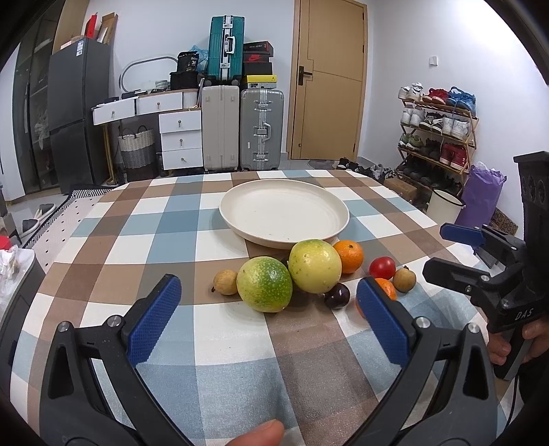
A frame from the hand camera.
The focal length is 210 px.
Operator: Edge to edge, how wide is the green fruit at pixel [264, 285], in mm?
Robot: roughly 54 mm
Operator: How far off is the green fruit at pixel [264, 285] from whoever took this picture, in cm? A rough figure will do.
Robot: roughly 18 cm
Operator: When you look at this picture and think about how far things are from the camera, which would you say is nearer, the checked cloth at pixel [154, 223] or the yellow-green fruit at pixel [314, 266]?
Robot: the yellow-green fruit
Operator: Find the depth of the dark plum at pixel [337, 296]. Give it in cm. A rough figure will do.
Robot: roughly 20 cm
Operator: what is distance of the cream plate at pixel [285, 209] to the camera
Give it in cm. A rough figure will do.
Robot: roughly 38 cm
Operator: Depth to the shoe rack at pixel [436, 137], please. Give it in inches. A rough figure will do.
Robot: roughly 52 in
